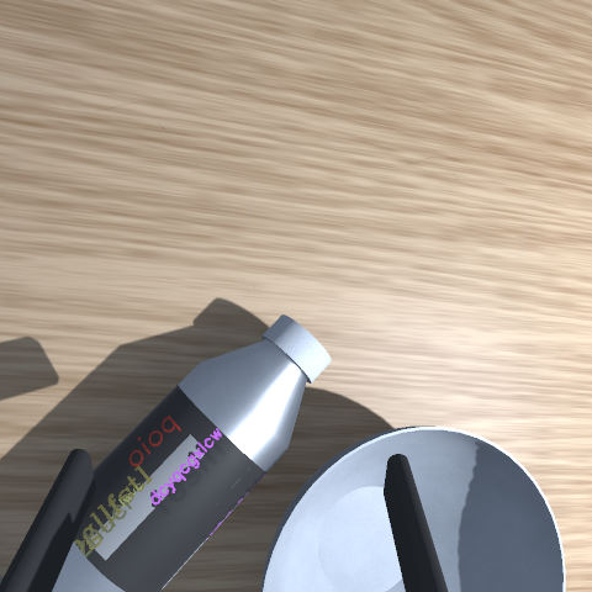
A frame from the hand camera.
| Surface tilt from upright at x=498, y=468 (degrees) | 22 |
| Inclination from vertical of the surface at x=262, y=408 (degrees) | 63 |
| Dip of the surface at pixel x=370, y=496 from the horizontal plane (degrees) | 0 |
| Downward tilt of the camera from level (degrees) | 74 |
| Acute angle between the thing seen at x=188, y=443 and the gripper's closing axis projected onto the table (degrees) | 46 |
